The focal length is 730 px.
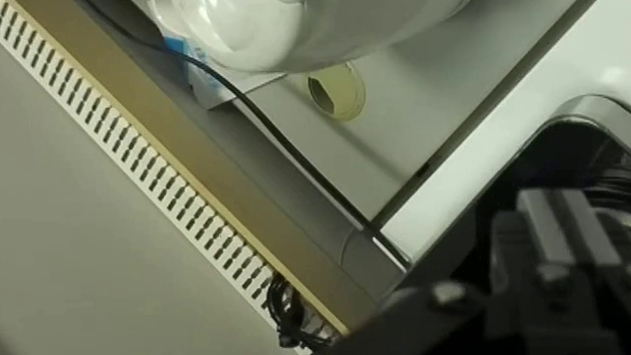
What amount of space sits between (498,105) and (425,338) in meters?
0.40

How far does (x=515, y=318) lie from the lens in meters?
0.12

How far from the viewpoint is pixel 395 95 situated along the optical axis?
0.69 m

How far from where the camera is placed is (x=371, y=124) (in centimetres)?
72.2

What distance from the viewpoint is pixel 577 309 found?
0.379 feet

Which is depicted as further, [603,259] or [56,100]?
[56,100]

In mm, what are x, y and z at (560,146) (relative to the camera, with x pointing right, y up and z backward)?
(141, 18, -408)

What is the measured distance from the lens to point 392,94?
693mm

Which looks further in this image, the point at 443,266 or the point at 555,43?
the point at 555,43

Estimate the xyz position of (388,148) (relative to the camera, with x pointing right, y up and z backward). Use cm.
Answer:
(7.2, 2.8, -72.3)

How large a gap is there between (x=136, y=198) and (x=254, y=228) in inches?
4.90

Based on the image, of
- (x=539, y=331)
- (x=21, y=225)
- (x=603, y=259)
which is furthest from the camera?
(x=21, y=225)

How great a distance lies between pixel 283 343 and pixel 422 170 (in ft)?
0.68

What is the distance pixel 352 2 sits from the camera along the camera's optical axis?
0.45m

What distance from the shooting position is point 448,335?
0.11 metres

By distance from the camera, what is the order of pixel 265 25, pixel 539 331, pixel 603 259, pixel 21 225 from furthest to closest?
pixel 21 225 → pixel 265 25 → pixel 603 259 → pixel 539 331

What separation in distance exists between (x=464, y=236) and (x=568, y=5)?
245mm

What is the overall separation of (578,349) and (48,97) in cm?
72.4

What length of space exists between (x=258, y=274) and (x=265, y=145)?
169mm

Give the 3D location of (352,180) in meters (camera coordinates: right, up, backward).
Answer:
(0.039, -0.003, -0.767)

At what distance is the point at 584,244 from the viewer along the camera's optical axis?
14.1cm

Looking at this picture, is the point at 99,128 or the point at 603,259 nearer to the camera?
the point at 603,259

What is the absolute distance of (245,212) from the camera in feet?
2.24
